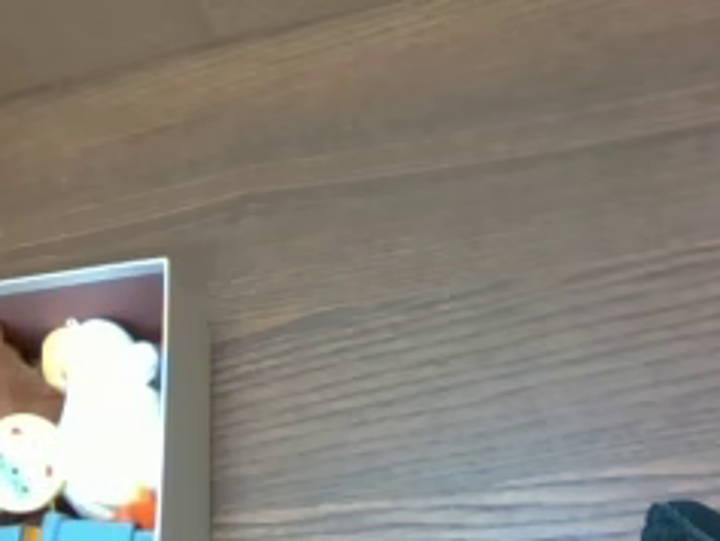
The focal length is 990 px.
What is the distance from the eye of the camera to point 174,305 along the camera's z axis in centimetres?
54.0

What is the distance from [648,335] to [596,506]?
100 mm

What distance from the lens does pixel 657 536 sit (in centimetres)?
10.0

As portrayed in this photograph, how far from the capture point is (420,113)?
0.69 metres

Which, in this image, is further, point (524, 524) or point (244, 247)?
point (244, 247)

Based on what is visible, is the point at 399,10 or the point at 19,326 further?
the point at 399,10

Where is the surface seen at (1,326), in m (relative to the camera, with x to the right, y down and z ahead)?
(-0.220, 0.036, 0.582)

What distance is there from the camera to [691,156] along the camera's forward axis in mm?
635

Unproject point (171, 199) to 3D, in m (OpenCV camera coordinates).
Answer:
(-0.133, -0.050, 0.682)

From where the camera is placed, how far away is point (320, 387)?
58.7cm

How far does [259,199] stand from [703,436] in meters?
0.30

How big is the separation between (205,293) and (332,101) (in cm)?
17.2

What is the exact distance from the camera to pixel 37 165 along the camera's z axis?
2.363 ft

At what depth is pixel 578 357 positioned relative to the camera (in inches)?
22.67

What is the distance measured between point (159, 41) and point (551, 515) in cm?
43.9

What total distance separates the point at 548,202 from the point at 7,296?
33.0 centimetres

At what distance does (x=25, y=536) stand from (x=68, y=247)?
0.789 feet

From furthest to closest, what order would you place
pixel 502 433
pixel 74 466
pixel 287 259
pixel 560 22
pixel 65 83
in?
pixel 65 83, pixel 560 22, pixel 287 259, pixel 502 433, pixel 74 466

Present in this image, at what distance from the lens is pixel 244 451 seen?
0.57 m

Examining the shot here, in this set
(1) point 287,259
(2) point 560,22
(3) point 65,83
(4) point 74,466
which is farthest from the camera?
(3) point 65,83

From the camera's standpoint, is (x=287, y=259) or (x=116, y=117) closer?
(x=287, y=259)

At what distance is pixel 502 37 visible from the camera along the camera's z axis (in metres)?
0.71

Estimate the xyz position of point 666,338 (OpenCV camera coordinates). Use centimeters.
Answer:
(15.8, 3.5, 57.5)
